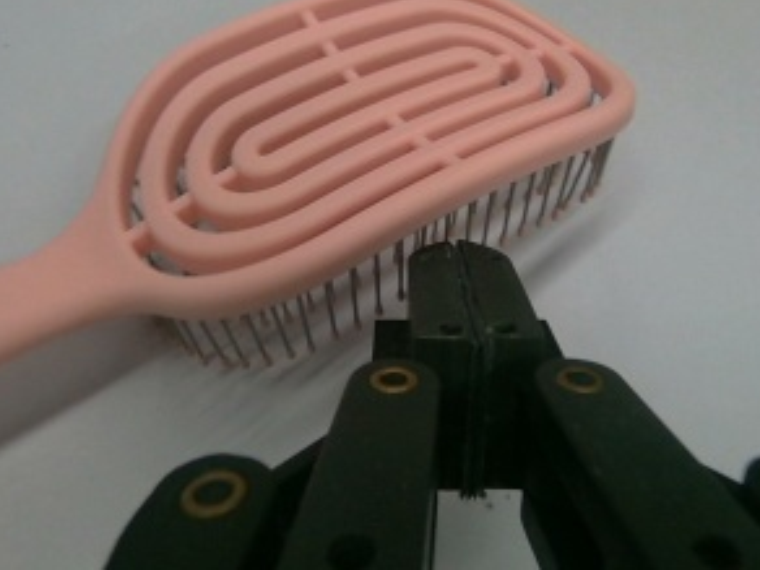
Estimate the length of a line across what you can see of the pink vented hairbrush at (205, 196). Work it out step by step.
Actual span ≈ 6.1 cm
Edge pixels: (144, 81), (284, 346)
Span in pixels = √((284 - 144)² + (346 - 81)²) = 300 px
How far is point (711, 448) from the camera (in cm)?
12.2
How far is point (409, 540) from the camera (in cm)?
4.8
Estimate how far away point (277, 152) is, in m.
0.097
